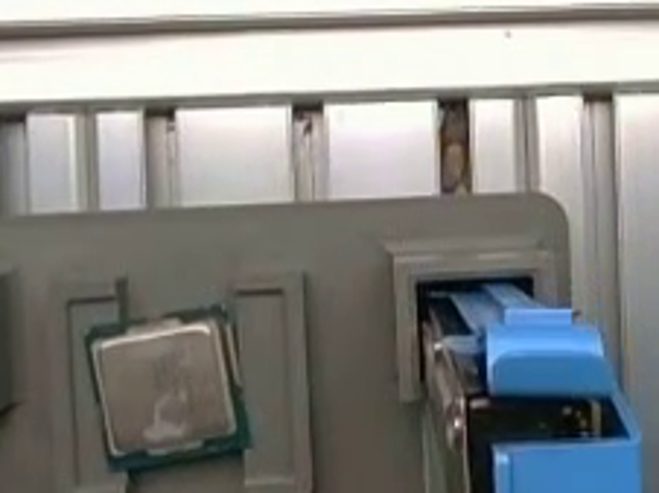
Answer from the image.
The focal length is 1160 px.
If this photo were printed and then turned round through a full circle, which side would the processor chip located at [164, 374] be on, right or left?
left
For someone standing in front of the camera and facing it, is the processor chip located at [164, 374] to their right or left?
right
